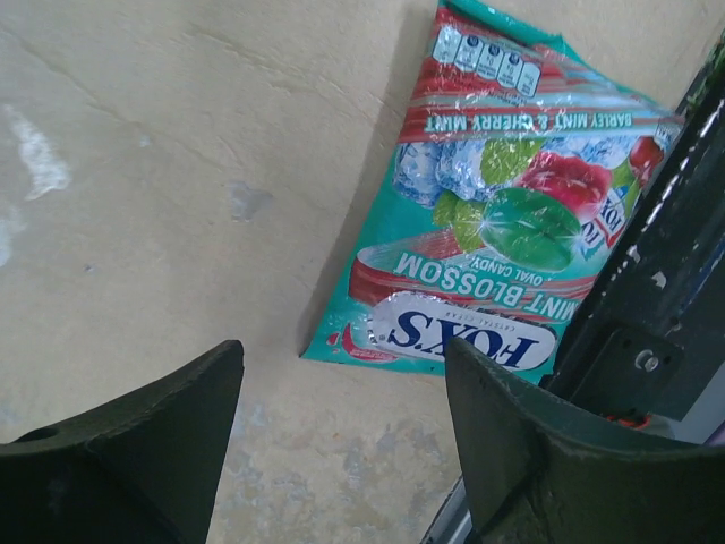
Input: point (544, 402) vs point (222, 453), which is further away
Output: point (222, 453)
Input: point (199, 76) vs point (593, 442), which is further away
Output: point (199, 76)
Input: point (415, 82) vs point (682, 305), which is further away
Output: point (682, 305)
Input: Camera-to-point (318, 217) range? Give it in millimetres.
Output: 189 millimeters
